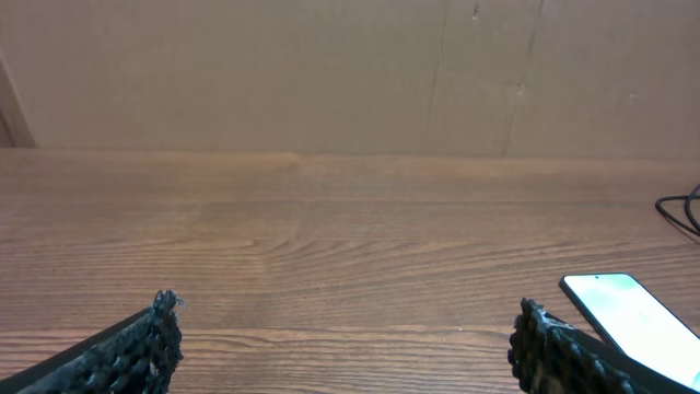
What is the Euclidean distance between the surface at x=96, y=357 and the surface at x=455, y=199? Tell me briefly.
roughly 47 centimeters
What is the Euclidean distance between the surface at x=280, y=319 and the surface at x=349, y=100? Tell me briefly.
roughly 39 centimeters
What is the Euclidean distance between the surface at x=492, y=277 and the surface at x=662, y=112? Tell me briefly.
roughly 52 centimeters
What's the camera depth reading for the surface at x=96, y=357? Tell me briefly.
Estimated at 7 centimeters.
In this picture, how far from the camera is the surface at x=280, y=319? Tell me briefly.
Somewhere near 31 centimeters.
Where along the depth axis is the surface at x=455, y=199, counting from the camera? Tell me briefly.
50 centimeters, roughly.
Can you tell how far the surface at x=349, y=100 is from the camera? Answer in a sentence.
It's about 58 centimeters away.
